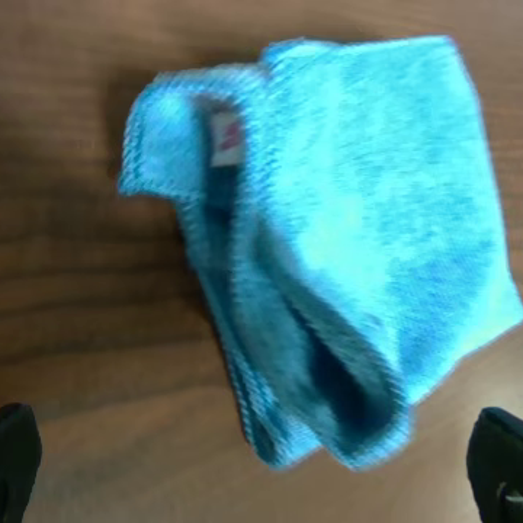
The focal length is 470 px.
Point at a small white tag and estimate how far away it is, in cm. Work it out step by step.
Position in the image: (224, 121)
Opposite edges: (226, 112), (226, 164)
Apparent span = 164 − 112 = 52 px
True span ≈ 1.5 cm
Distance from the camera = focal length × true span ÷ apparent span = 470 × 1.5 ÷ 52 = 13.6 cm
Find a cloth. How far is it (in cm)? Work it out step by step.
Position in the image: (311, 151)
Opposite edges: (272, 45), (382, 459)
Apparent span = √((382 − 272)² + (459 − 45)²) = 428 px
True span ≈ 11.2 cm
Distance from the camera = focal length × true span ÷ apparent span = 470 × 11.2 ÷ 428 = 12.3 cm
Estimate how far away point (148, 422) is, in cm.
14.2
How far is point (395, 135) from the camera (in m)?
0.170
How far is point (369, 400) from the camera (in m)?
0.128
